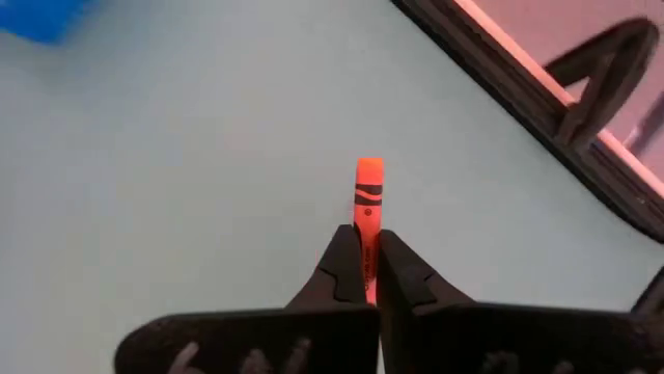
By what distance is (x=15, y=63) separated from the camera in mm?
191

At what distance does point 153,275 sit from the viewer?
189 millimetres

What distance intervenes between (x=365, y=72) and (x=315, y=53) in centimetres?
3.3

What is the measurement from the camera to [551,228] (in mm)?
212

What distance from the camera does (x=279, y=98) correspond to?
20.4 centimetres

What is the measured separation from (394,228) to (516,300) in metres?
0.088

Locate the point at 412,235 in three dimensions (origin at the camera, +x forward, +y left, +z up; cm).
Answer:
(20.4, -4.6, -2.8)

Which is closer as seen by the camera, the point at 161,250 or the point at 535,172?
the point at 161,250

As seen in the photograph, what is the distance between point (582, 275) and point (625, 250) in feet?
0.111

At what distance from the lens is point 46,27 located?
0.188 m

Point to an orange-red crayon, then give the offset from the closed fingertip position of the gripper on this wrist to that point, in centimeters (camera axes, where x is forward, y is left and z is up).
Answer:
(369, 203), offset (-0.8, 0.1, 1.4)

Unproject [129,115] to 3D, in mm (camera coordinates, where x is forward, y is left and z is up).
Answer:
(195, 121, 42)

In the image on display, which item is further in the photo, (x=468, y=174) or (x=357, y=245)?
(x=468, y=174)

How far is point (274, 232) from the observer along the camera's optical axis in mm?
198

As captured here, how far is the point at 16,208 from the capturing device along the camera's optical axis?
185 mm

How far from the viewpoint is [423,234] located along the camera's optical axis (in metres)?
0.205

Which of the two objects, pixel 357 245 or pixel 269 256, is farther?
pixel 269 256

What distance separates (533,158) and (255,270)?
0.187m
